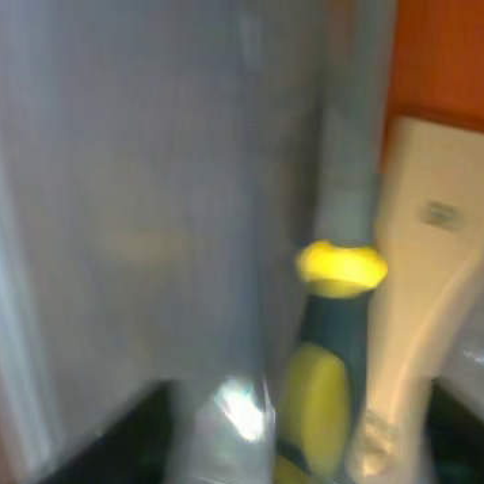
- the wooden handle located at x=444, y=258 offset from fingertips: right: 44 mm, up: 10 mm, forward: 48 mm
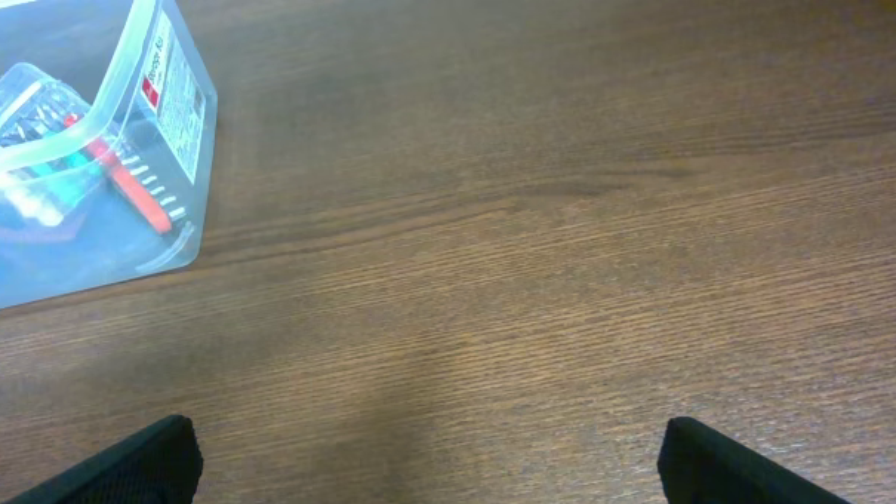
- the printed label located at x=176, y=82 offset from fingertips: left: 144 mm, up: 53 mm, forward: 218 mm
